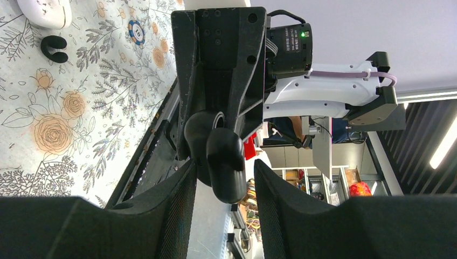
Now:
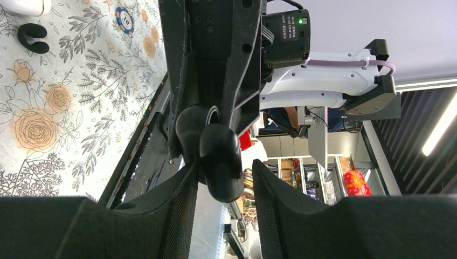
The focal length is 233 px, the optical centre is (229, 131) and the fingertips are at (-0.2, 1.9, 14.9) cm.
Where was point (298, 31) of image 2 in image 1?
[301, 44]
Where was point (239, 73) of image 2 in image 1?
[244, 82]
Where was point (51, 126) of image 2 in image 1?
[66, 130]
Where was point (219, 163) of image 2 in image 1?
[224, 164]
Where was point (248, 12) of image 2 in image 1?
[253, 26]
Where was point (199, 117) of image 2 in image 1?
[206, 122]
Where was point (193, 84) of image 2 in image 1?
[201, 92]
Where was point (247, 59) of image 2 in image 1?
[252, 69]
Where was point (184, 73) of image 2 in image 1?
[193, 82]
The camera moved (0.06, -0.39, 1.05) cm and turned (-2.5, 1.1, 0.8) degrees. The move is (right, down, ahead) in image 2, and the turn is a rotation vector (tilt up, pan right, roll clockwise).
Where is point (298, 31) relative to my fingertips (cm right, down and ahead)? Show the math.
Same point in image 1: (301, 44)
Lens distortion: small
With the camera's turn undone = (301, 44) rotated by (2.5, -1.1, -0.8) degrees = (296, 32)
Parallax in x = 296 - 298 = -2 px, too small to triangulate
Depth by eye ~ 24.9 cm
Right of the camera ~ 7.5 cm
Down from the camera ~ -10.8 cm
From the fingertips = (right, down, depth) - fingertips = (7.5, -10.8, 24.9) - (-0.2, 1.9, 14.9) = (7.7, -12.7, 10.0) cm
Would closing now pinch that exact spot? no
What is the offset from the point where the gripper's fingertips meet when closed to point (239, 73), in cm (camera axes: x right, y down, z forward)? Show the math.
Same point in image 1: (244, 82)
Lens distortion: small
With the camera's turn undone = (244, 82) rotated by (2.5, -1.1, -0.8) degrees = (239, 71)
Parallax in y = 71 - 73 = -2 px, too small to triangulate
Depth by eye ~ 16.5 cm
Right of the camera = (x - centre x) * depth / focal length = (239 - 229) * 16.5 / 233 = 0.7 cm
Down from the camera = (y - centre y) * depth / focal length = (73 - 131) * 16.5 / 233 = -4.1 cm
From the fingertips = (right, down, depth) - fingertips = (0.7, -4.1, 16.5) - (-0.2, 1.9, 14.9) = (0.9, -6.0, 1.6) cm
Would closing now pinch that exact spot? no
